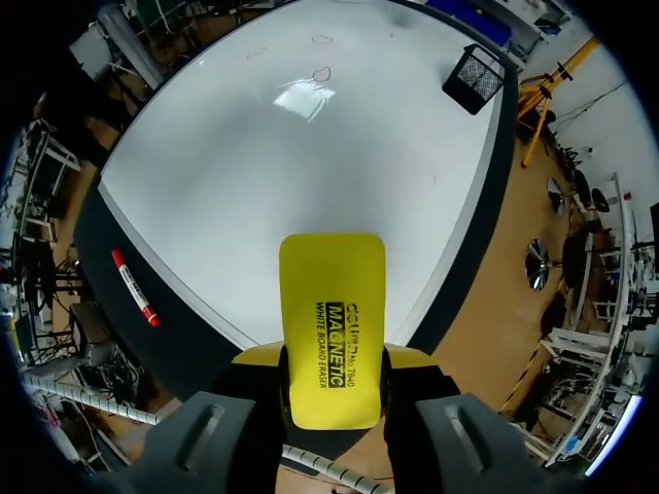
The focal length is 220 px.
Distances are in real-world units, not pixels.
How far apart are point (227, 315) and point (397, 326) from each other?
0.603 feet

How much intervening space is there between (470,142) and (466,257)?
171 millimetres

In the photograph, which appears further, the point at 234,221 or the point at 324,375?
the point at 234,221

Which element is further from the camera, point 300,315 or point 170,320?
point 170,320

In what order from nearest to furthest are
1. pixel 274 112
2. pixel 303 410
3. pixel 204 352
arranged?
pixel 303 410
pixel 204 352
pixel 274 112

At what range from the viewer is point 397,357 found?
8.7 cm

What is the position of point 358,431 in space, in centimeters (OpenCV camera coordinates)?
(3.0, 22.8, 20.5)

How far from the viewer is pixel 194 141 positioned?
22.4 cm

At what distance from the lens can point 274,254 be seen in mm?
216

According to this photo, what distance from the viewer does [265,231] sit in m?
0.217

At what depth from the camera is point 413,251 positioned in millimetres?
223

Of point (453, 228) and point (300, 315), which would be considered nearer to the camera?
point (300, 315)

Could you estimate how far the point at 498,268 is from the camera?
0.776 feet

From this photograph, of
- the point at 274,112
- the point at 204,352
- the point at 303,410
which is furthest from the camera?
the point at 274,112

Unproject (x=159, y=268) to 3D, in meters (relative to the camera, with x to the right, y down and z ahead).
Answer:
(-0.220, 0.020, 0.206)

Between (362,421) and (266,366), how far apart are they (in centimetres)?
5.7

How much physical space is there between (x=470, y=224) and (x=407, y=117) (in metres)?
0.162

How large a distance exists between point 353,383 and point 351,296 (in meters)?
0.041

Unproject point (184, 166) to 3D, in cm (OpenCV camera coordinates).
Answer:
(-19.8, -11.3, 22.0)

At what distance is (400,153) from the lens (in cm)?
23.2

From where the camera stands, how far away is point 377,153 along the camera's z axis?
0.756 feet

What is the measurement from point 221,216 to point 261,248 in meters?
0.061

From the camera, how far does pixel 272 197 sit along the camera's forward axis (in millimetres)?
221
